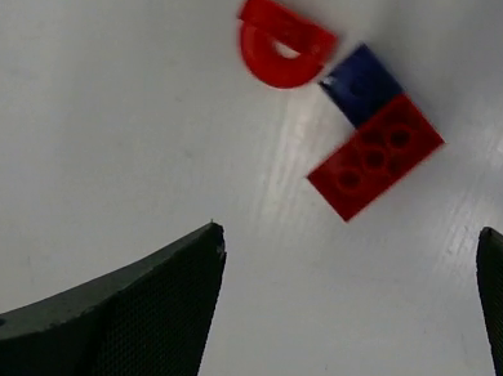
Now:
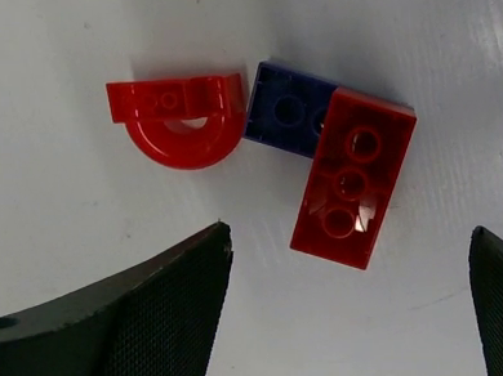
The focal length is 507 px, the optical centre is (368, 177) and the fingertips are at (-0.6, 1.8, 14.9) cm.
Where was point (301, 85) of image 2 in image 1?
[379, 75]
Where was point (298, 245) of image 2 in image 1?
[312, 180]
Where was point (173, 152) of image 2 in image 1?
[261, 63]
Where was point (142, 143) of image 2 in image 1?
[244, 43]
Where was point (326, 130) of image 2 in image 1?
[379, 116]
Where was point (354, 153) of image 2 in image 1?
[388, 140]
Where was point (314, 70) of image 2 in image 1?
[394, 70]
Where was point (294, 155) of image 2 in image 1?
[345, 118]
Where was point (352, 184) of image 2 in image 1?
[374, 160]
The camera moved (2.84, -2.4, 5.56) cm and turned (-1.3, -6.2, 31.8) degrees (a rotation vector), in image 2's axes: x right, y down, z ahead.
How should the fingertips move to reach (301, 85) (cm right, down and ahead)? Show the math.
Match in image 1: (379, 75)
Lens distortion: small
Corrected for the turn = (379, 75) rotated by (1.3, 6.2, -31.8) degrees = (372, 58)
Disparity in x = 372 - 301 = 71 px
Pixels from centre = 372 - 368 = 4 px
Depth = (focal length * move right - pixels from centre * move ahead) / disparity = (507 * 2.84 - 4 * 5.56) / 71 = (1439.88 - 22.24) / 71 = 1417.64 / 71 = 20.0 cm
Right of the camera = (x - centre x) * depth / focal length = (301 - 368) * 20.0 / 507 = -2.6 cm
Down from the camera = (y - centre y) * depth / focal length = (85 - 177) * 20.0 / 507 = -3.6 cm
Offset = (right, down, depth) - fingertips = (-2.6, -3.6, 20.0) - (-0.6, 1.8, 14.9) = (-2.0, -5.4, 5.1) cm
Would closing now pinch that exact spot? no
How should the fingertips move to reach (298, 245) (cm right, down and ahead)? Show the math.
Match in image 1: (312, 180)
Lens distortion: small
Corrected for the turn = (312, 180) rotated by (1.3, 6.2, -31.8) degrees = (371, 183)
Disparity in x = 371 - 298 = 73 px
Pixels from centre = 371 - 368 = 3 px
Depth = (focal length * move right - pixels from centre * move ahead) / disparity = (507 * 2.84 - 3 * 5.56) / 73 = (1439.88 - 16.68) / 73 = 1423.2 / 73 = 19.5 cm
Right of the camera = (x - centre x) * depth / focal length = (298 - 368) * 19.5 / 507 = -2.7 cm
Down from the camera = (y - centre y) * depth / focal length = (245 - 177) * 19.5 / 507 = 2.6 cm
Offset = (right, down, depth) - fingertips = (-2.7, 2.6, 19.5) - (-0.6, 1.8, 14.9) = (-2.1, 0.8, 4.6) cm
Would closing now pinch that exact spot? no
